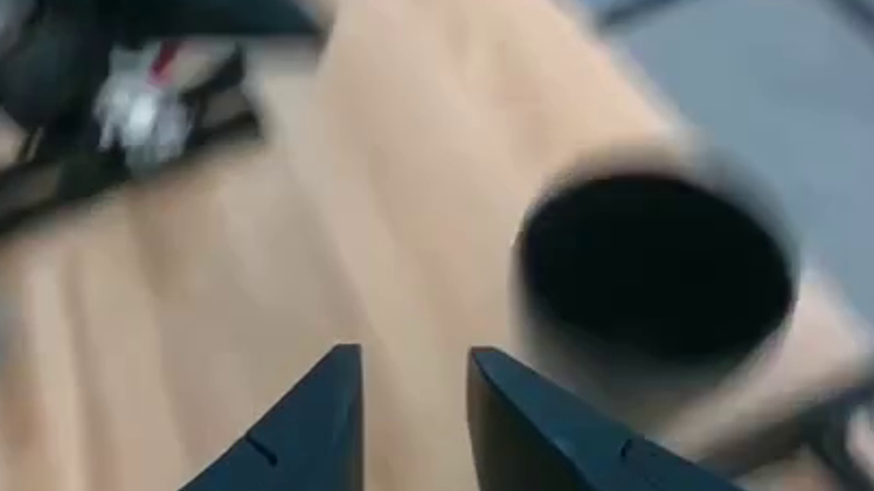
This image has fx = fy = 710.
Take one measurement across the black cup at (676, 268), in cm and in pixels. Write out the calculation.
True size ≈ 7.4 cm
Endpoints: (520, 245), (794, 287)
Apparent size = √((794 - 520)² + (287 - 245)²) = 277 px
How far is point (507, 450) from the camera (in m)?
0.088
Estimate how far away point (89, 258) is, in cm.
58.2
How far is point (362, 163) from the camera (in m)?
0.397
